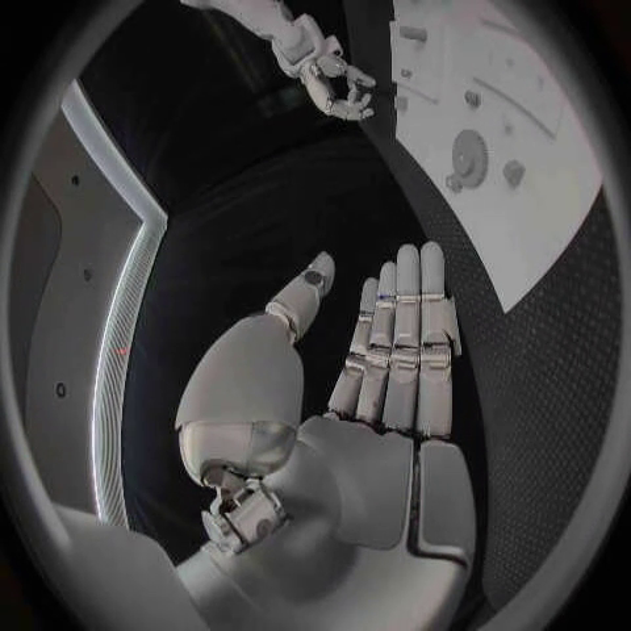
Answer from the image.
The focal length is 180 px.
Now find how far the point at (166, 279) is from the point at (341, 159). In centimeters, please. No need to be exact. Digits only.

134

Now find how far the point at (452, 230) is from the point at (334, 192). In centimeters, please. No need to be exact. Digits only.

79

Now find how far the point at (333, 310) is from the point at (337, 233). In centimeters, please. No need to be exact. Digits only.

32

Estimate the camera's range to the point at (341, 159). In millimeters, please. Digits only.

989

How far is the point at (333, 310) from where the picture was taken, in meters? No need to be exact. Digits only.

0.64

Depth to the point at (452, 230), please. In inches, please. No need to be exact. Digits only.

9

